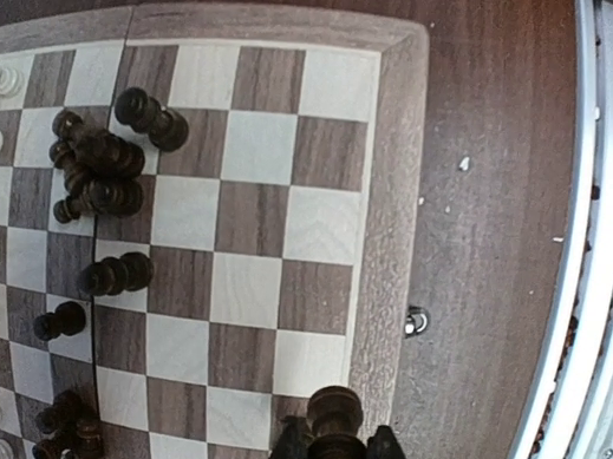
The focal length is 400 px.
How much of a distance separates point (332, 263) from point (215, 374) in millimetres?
72

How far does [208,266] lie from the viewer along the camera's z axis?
166mm

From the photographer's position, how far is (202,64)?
165 mm

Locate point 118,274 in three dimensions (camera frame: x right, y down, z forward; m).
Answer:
(-0.072, 0.017, 0.140)

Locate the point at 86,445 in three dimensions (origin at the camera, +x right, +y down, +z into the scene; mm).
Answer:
(-111, 105, 157)

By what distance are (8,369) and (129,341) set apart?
8.8 centimetres

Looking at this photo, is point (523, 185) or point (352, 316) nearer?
point (352, 316)

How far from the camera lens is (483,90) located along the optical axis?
187mm

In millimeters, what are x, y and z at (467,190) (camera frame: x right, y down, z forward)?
(80, -20, 188)

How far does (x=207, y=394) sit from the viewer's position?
167 mm

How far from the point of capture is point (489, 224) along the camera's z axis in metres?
0.188

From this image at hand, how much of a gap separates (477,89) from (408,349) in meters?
0.140

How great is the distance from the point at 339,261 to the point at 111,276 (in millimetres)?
91

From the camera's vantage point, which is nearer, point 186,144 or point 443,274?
point 186,144

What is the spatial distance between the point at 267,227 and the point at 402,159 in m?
0.063

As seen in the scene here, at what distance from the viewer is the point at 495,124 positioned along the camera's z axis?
0.187m

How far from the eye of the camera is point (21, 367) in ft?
0.555

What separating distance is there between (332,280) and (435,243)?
5.9cm

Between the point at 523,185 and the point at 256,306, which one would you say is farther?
the point at 523,185

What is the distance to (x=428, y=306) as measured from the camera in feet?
0.620

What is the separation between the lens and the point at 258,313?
16.6cm
